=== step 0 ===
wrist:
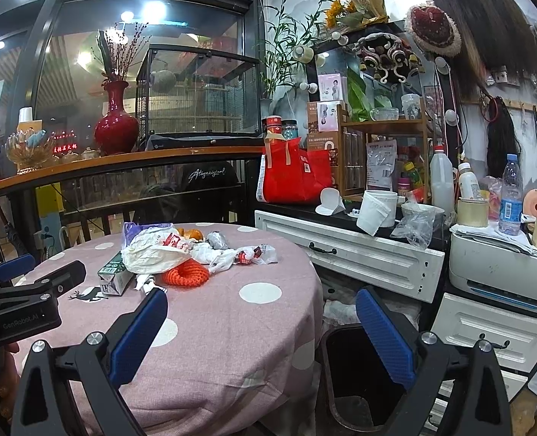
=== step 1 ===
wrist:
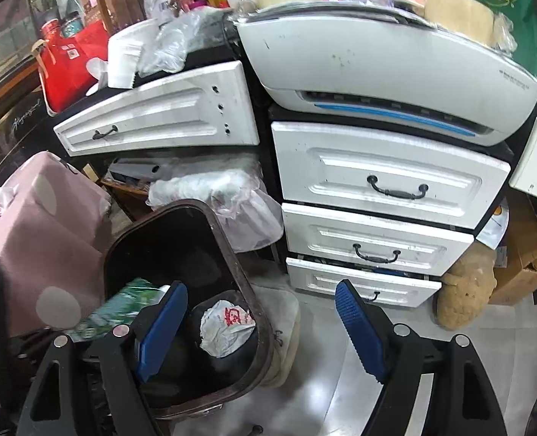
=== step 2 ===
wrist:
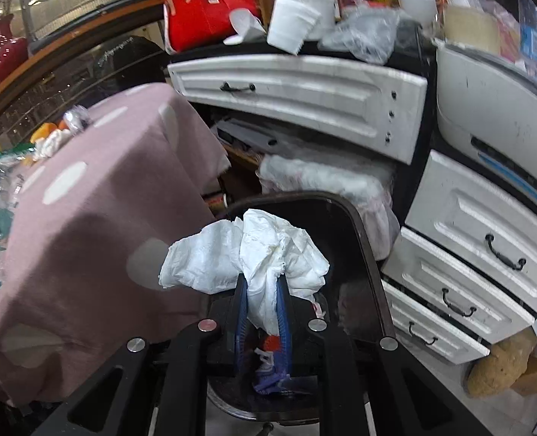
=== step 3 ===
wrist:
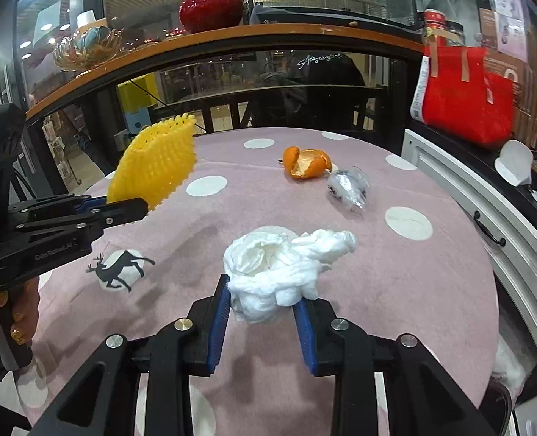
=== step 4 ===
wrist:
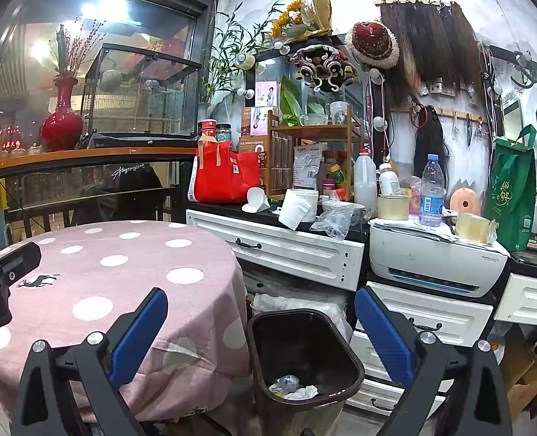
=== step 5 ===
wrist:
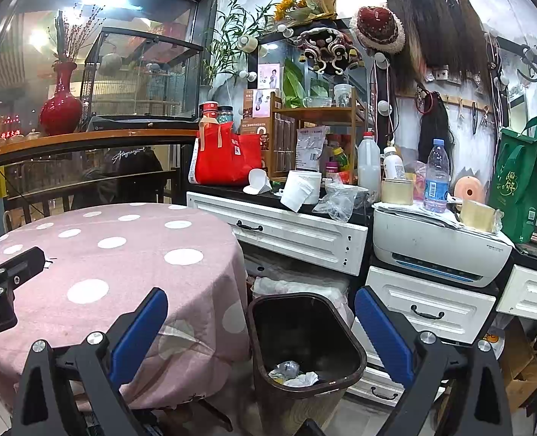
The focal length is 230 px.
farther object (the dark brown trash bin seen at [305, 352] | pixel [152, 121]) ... pixel [152, 121]
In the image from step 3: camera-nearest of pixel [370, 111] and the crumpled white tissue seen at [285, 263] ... the crumpled white tissue seen at [285, 263]
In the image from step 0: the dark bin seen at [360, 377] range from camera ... 52 cm
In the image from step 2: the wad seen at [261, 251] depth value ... 12 cm
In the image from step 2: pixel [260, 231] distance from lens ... 12 cm
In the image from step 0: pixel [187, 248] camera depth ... 41 cm
